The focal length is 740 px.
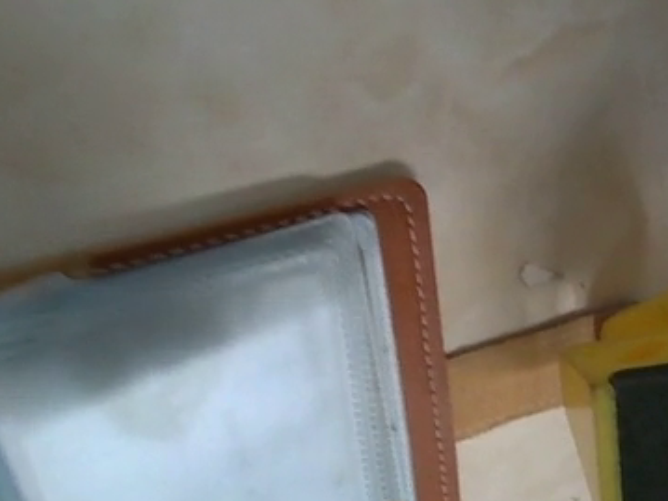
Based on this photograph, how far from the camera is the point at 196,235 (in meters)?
0.124

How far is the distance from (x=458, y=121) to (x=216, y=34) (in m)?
0.047

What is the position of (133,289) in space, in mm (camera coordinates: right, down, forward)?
(-29, 6, 112)

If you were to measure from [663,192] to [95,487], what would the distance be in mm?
130

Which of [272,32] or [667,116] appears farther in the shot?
[667,116]

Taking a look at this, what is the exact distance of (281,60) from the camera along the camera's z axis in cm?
12.2

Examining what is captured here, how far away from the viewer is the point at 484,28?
0.435ft

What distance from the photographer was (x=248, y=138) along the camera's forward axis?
124 millimetres

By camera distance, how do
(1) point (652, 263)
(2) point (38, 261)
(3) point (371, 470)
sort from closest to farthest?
(2) point (38, 261), (3) point (371, 470), (1) point (652, 263)

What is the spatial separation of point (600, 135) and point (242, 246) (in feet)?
0.262

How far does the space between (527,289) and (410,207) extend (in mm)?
38

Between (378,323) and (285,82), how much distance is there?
0.149 feet

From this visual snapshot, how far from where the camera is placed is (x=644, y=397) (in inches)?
4.31

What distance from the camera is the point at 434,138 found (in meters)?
0.136

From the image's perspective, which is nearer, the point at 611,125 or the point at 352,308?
the point at 352,308

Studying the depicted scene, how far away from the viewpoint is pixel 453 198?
141 mm

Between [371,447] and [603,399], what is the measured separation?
4.6cm

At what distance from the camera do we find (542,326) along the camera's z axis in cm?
16.0

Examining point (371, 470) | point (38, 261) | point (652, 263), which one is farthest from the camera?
point (652, 263)

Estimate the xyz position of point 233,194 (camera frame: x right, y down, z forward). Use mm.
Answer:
(-17, -9, 125)

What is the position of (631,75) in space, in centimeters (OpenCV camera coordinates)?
(6.2, -3.6, 14.8)

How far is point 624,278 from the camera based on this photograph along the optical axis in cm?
16.5

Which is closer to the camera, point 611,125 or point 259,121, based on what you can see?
point 259,121
